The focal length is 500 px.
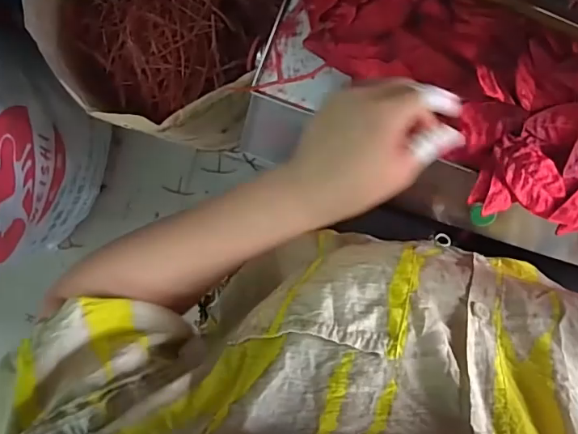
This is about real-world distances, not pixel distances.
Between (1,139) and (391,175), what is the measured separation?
2.123 ft

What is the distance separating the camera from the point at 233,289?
1.576 feet

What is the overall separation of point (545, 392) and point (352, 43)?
327mm

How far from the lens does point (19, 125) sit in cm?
74.8

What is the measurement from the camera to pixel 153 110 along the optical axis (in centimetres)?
59.2

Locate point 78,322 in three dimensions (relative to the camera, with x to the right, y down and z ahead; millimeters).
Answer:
(-129, 68, 281)

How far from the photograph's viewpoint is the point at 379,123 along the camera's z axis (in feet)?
1.091

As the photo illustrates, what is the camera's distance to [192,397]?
24.4 cm

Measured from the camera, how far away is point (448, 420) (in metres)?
0.221

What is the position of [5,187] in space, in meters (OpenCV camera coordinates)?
(-0.463, -0.026, 0.713)

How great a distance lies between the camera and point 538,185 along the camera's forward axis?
1.368ft

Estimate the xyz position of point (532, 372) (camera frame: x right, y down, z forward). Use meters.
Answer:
(0.134, 0.095, 0.252)

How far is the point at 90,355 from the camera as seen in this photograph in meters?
0.275

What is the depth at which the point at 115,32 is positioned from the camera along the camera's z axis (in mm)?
604

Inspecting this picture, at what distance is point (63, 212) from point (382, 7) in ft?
2.833
